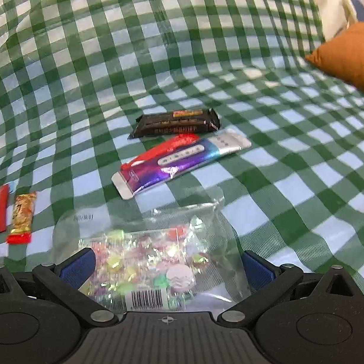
Q1. distance from camera to the red wrapper at (176, 143)?
A1. Somewhere near 0.264 metres.

Q2. Depth estimate for the black bar at (176, 122), please.
A2. Its depth is about 0.279 metres.

Q3. Sanity check: how long is the black bar at (176, 122) really?
A3. Somewhere around 0.114 metres.

